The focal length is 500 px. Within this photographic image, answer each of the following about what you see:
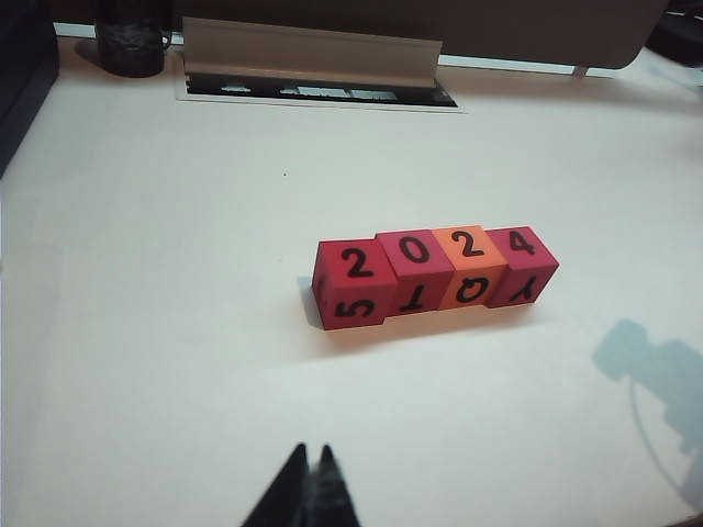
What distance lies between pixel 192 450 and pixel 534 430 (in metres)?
0.237

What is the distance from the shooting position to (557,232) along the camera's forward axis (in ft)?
1.814

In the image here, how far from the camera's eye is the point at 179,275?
1.326 ft

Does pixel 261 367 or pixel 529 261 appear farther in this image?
pixel 529 261

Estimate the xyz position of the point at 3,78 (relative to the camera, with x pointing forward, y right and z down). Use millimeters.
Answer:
(431, -309, -162)

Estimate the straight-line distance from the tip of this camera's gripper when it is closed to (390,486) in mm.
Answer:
244

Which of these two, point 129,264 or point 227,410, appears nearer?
point 227,410

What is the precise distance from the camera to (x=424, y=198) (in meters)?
0.551

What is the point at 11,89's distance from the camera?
0.447 metres

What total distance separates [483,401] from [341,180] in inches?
11.06

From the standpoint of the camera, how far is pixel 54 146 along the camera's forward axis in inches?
19.20

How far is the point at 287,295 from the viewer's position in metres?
0.410

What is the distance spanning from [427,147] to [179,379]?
424 millimetres

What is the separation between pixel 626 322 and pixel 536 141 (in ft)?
1.077

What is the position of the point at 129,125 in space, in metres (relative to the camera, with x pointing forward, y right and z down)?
(0.539, -0.249, -0.150)

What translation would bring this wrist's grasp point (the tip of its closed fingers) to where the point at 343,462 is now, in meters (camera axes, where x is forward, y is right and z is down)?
(0.225, -0.002, 0.089)

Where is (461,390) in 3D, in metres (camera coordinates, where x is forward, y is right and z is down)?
(0.378, 0.076, 0.095)

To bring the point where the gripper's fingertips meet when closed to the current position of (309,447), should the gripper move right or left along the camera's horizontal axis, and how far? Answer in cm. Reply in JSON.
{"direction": "left", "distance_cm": 2.4}

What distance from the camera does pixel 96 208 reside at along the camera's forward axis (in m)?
0.440

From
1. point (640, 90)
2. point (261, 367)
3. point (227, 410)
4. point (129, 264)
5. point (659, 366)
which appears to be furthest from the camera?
point (640, 90)

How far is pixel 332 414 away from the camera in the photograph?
1.124ft

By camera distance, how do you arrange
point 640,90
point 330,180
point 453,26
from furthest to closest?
point 640,90
point 453,26
point 330,180

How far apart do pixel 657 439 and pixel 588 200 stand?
1.055 feet

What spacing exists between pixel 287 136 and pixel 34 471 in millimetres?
417

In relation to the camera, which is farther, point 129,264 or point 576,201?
point 576,201

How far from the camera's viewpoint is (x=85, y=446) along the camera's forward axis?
0.975 feet

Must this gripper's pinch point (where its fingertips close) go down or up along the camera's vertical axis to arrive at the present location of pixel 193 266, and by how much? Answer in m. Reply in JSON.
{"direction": "up", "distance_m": 0.037}
